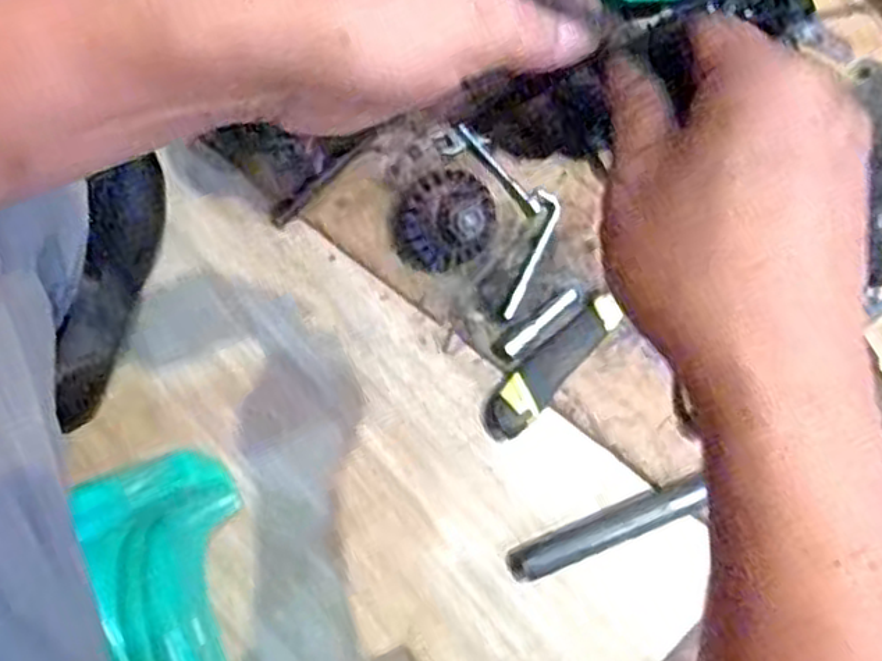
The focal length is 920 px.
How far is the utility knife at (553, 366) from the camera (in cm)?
74.9
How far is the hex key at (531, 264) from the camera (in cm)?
78.0
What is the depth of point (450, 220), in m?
0.731
